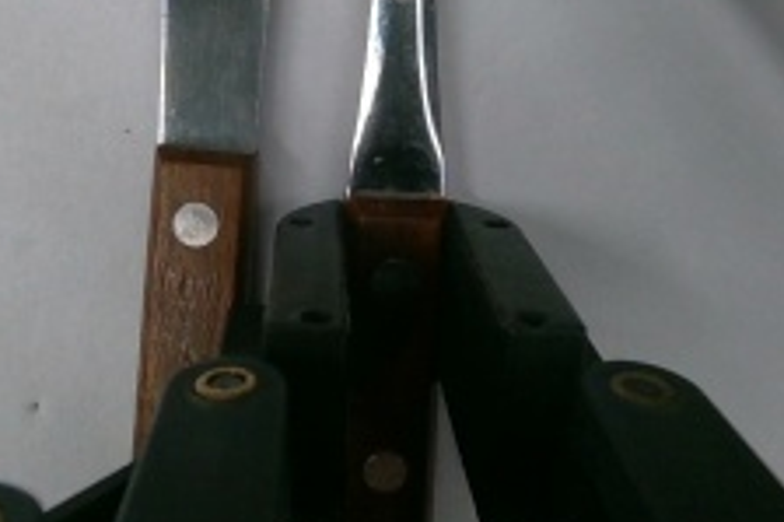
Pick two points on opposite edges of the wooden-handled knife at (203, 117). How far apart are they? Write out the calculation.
Actual size ≈ 1.2 cm
Edge pixels: (161, 114), (255, 122)
Size in pixels = sqrt((255 - 161)^2 + (122 - 114)^2) = 94 px
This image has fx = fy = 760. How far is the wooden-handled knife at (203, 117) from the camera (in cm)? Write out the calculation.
Depth = focal length * actual size / size in pixels = 760 * 1.2 / 94 = 9.7 cm
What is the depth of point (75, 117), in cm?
10.3
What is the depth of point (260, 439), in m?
0.060
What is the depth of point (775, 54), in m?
0.101
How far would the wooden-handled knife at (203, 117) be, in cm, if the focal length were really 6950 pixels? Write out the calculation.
Depth = focal length * actual size / size in pixels = 6950 * 1.2 / 94 = 88.7 cm
